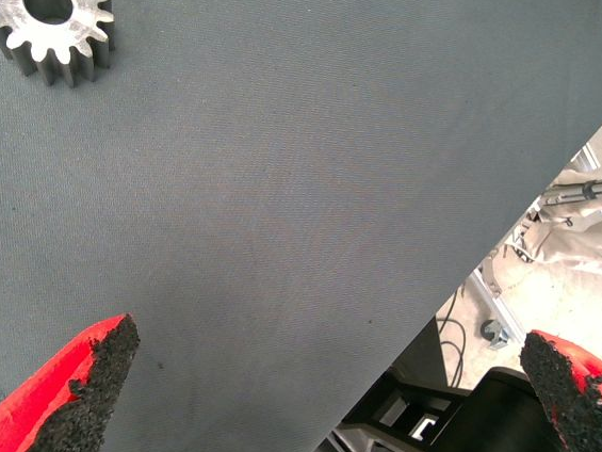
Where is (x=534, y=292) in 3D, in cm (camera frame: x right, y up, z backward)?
(85.0, -24.3, -150.9)

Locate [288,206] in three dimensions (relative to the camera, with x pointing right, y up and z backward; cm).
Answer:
(-0.6, 0.9, -20.2)

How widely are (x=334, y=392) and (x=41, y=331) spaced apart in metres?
0.136

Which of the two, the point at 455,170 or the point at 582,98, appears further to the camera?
the point at 582,98

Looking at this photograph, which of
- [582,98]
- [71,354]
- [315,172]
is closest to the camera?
[71,354]

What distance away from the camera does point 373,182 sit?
0.729 feet

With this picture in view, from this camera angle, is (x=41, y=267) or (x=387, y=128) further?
(x=387, y=128)

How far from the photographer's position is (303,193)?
206mm

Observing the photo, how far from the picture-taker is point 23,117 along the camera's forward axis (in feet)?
0.519

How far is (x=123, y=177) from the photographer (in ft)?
0.564

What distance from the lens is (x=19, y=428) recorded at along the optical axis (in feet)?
0.199

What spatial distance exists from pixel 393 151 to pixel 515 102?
10.2 centimetres

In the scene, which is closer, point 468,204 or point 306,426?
point 306,426

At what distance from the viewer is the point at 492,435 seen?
1.466 feet

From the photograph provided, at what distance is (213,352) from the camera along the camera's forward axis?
18.4 centimetres

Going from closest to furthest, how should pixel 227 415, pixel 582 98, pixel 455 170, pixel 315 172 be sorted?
pixel 227 415 < pixel 315 172 < pixel 455 170 < pixel 582 98

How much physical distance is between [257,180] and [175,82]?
56 mm

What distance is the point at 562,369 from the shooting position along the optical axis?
3.31 inches

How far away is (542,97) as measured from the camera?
27.9cm

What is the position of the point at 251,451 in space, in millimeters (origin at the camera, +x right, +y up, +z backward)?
(-23, -106, -190)

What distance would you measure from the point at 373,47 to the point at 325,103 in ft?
0.148

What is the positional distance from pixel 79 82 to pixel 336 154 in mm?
119

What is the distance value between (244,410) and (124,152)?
0.127 metres
